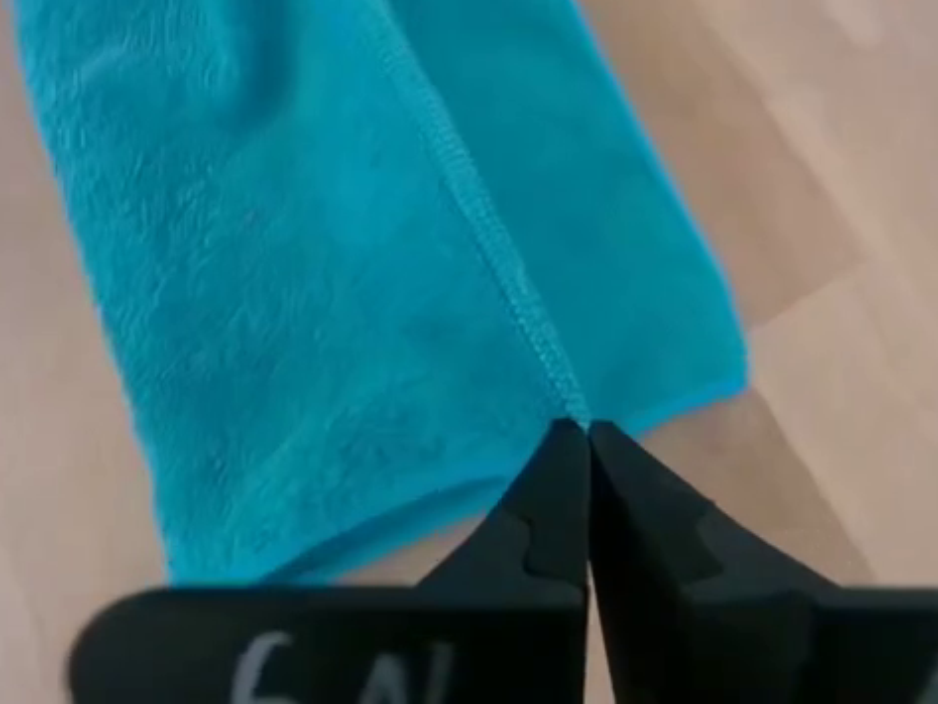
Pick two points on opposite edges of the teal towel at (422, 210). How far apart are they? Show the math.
True span ≈ 15.5 cm
Opposite edges: (98, 305), (644, 145)
Span in the image = √((644 - 98)² + (305 - 145)²) = 569 px
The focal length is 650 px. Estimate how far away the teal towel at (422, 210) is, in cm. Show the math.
Distance = focal length · true span / span in the image = 650 · 15.5 / 569 = 17.7 cm
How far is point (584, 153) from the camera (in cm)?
18.0
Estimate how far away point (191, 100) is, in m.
0.18
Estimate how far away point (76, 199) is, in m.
0.17
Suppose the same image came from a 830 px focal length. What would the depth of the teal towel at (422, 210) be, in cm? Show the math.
Distance = focal length · true span / span in the image = 830 · 15.5 / 569 = 22.6 cm
